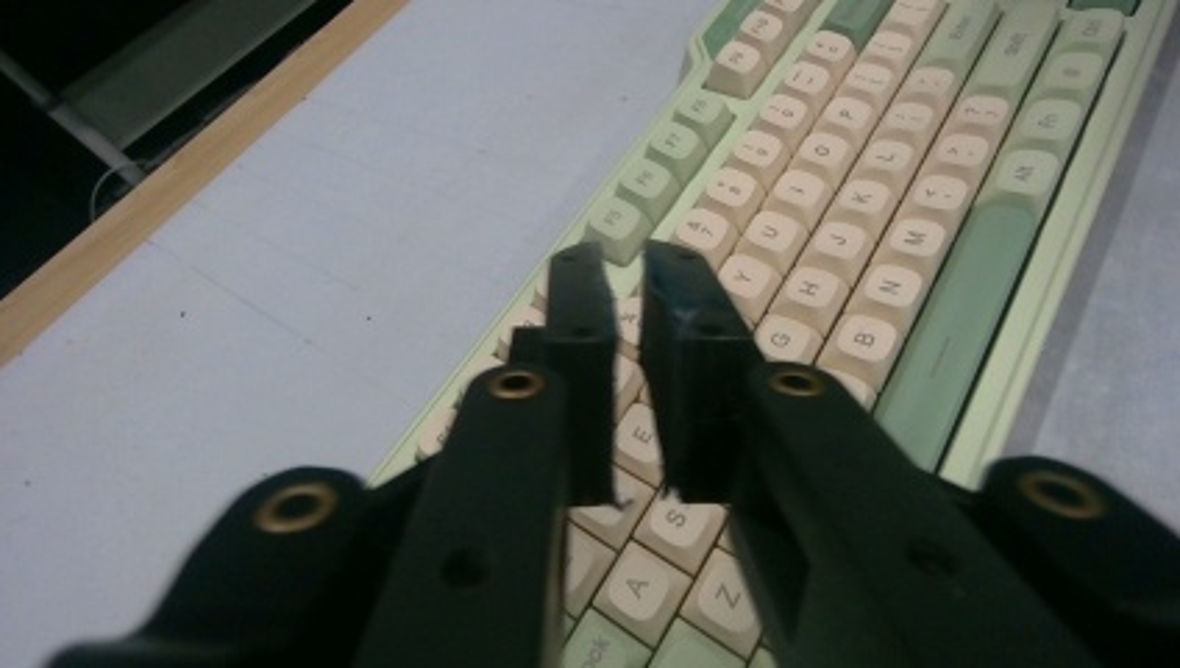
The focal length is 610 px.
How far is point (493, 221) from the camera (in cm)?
26.5
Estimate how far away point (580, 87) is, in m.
0.302
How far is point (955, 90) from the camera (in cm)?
20.2
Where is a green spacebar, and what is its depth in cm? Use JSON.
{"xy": [928, 388], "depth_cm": 15.1}
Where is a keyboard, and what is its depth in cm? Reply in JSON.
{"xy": [875, 154], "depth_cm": 19.2}
